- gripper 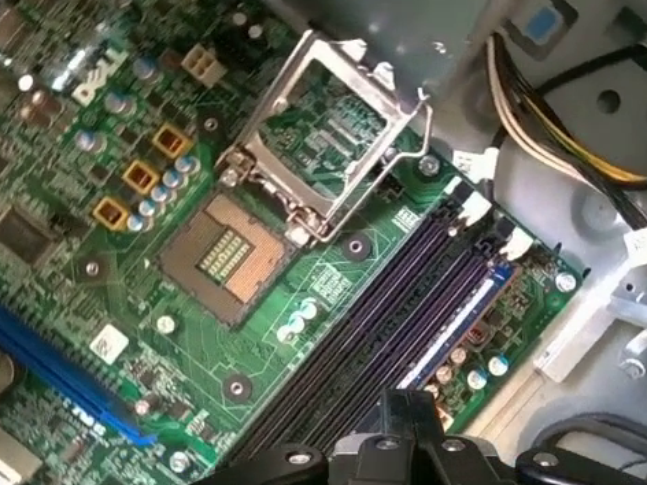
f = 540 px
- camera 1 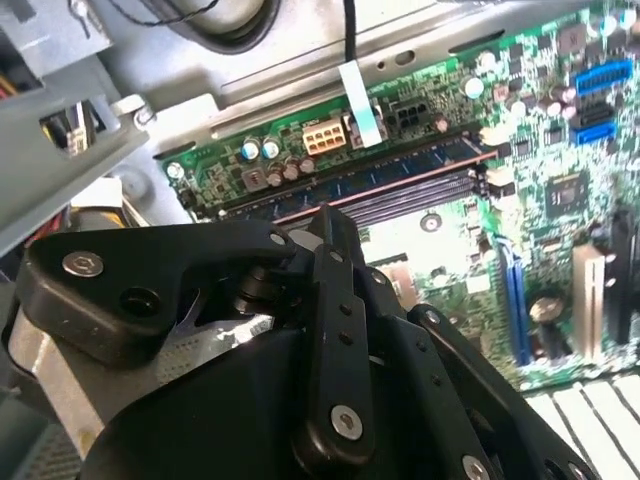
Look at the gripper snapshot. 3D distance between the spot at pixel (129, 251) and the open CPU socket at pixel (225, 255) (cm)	3.9
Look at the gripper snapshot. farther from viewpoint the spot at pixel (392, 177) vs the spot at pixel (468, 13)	spot at pixel (392, 177)
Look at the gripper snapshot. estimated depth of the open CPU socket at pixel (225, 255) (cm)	22.1
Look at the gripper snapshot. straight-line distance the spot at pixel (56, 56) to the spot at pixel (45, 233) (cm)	7.0
